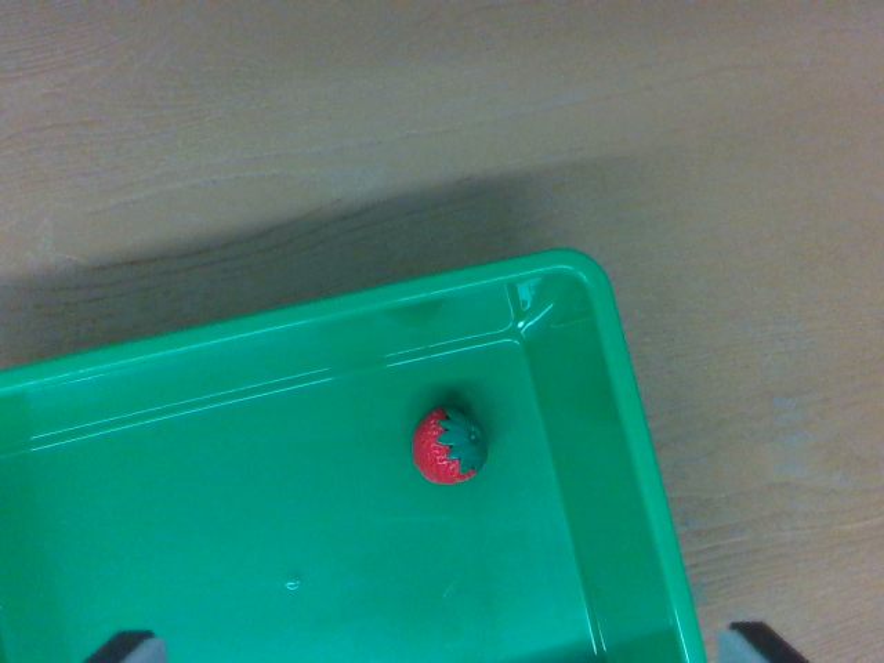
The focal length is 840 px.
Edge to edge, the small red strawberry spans 1.7 inches.
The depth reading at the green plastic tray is 20.3 inches.
